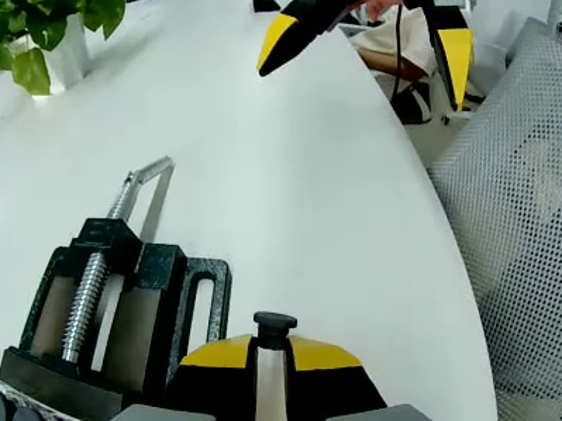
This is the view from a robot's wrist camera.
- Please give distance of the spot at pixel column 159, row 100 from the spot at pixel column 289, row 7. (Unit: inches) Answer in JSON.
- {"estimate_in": 8.6}
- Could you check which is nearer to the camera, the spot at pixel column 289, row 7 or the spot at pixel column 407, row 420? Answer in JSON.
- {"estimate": "spot at pixel column 407, row 420"}
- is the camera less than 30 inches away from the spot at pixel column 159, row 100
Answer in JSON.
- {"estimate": true}
